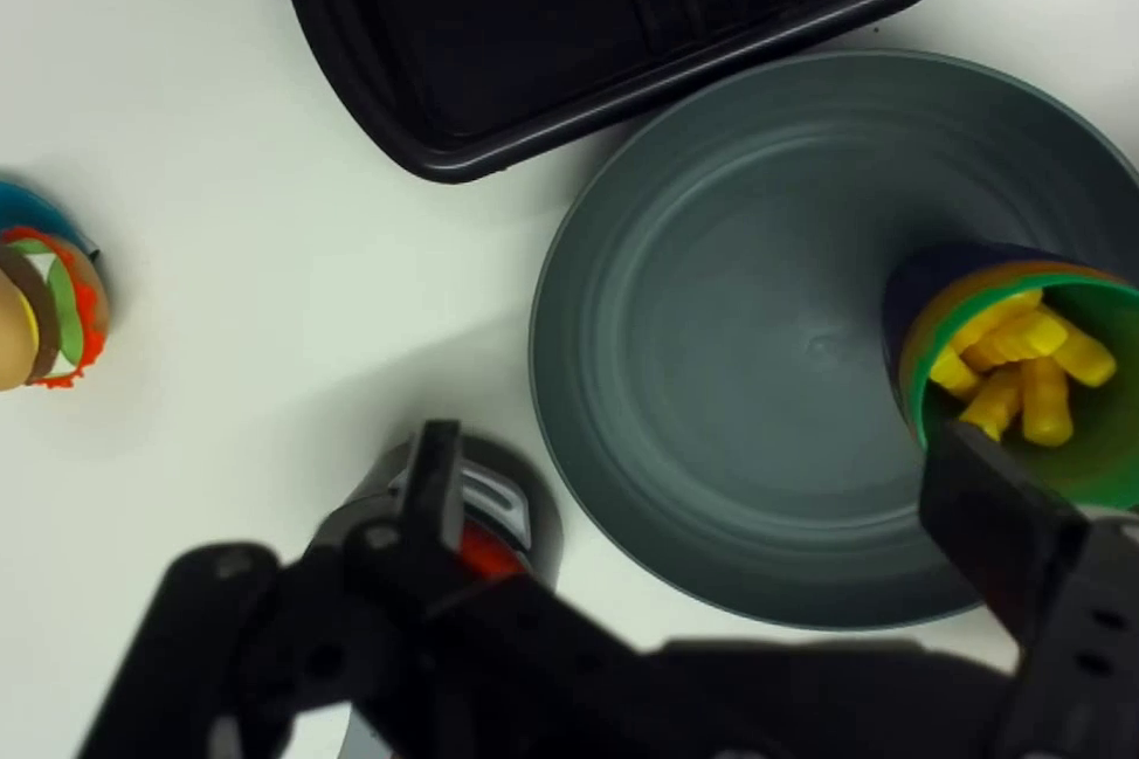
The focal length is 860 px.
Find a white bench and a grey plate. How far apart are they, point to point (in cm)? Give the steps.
White bench: pixel (214, 174), depth ≈ 40.9 cm
Grey plate: pixel (741, 386), depth ≈ 39.0 cm
Difference in the image plane ≈ 26.6 cm
Depth difference = 40.9 − 39.0 = 1.9 cm
Distance = √(difference in the image plane² + depth difference²) = √(26.6² + 1.9²) = 26.7 cm
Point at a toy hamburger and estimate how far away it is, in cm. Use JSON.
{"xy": [11, 315], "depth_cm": 37.9}
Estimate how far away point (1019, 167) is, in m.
0.326
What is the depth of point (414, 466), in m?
0.137
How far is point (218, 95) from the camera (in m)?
0.396
